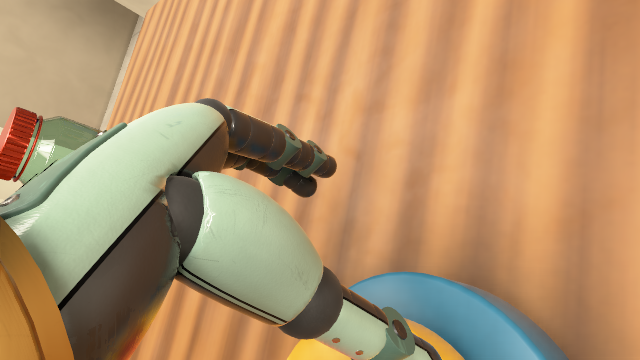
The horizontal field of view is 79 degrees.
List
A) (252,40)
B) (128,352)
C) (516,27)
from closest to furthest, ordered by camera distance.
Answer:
(128,352) → (516,27) → (252,40)

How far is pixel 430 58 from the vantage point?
240 mm

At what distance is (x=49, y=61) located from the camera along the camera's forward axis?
3.805 metres

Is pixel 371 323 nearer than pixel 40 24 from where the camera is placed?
Yes

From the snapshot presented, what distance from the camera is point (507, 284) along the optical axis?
17.2 centimetres

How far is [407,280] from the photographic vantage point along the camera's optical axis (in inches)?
6.58

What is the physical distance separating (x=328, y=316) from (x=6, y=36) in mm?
4718

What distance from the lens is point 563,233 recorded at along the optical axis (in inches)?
6.43

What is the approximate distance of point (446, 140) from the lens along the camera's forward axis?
215 mm

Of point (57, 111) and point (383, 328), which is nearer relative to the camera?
point (383, 328)

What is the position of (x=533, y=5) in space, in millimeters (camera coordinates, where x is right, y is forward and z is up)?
(112, 204, 91)

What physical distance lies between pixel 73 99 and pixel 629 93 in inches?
183.93

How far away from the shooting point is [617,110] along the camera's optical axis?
16.3 centimetres

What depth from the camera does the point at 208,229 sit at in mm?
75

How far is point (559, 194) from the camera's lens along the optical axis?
0.553ft

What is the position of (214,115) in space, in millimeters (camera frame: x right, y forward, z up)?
(-29, 107, 18)

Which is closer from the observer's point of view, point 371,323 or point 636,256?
point 371,323

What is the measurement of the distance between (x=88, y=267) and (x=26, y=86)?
15.172 ft

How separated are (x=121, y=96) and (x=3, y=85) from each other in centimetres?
387.9

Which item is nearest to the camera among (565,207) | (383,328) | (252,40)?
(383,328)

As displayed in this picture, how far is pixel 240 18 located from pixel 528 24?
0.336 m

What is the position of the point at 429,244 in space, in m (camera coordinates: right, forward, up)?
(0.057, 0.203, -0.034)

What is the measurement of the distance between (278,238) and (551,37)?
184 millimetres
